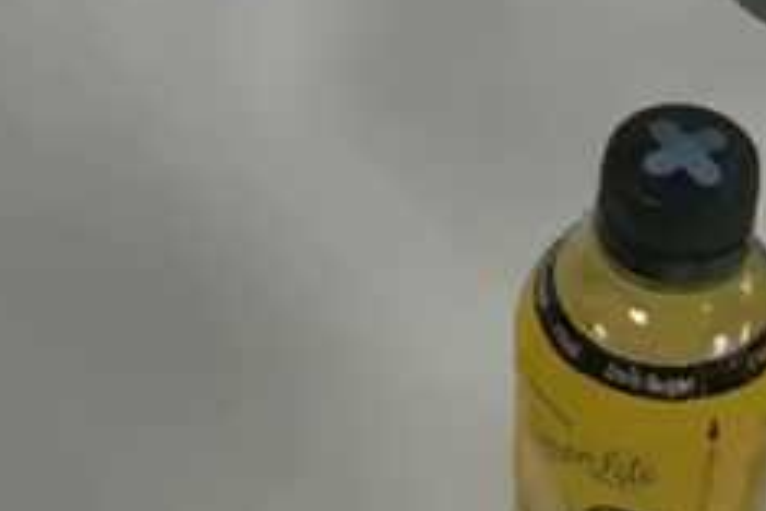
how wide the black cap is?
It measures about 3.0 cm.
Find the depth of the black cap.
That's 24.1 cm.
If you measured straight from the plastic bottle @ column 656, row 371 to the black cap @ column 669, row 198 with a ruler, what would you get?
They're about 4.1 cm apart.
